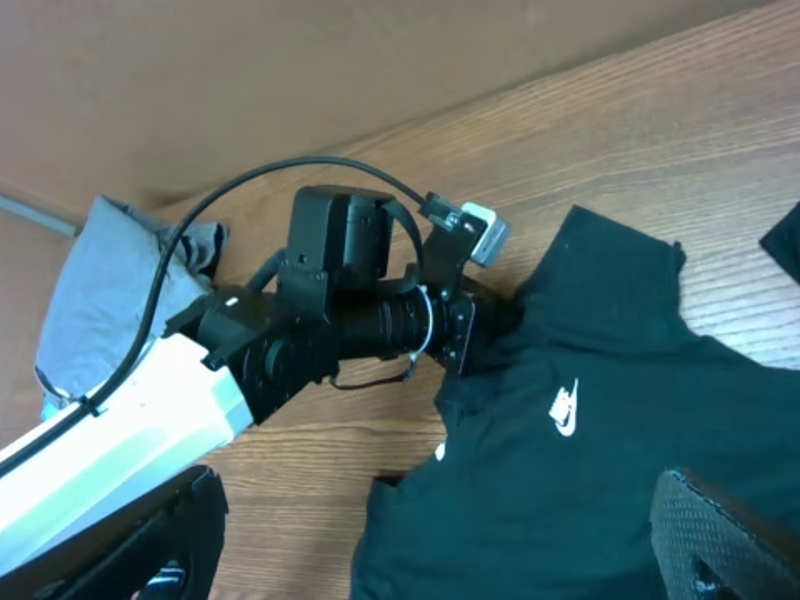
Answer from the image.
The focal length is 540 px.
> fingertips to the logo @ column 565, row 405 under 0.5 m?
Yes.
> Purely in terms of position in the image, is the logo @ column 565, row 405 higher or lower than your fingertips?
Higher.
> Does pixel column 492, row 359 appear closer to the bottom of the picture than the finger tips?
No.
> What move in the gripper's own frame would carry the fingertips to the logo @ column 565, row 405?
Right by 0.110 m, down by 0.209 m, forward by 0.316 m.
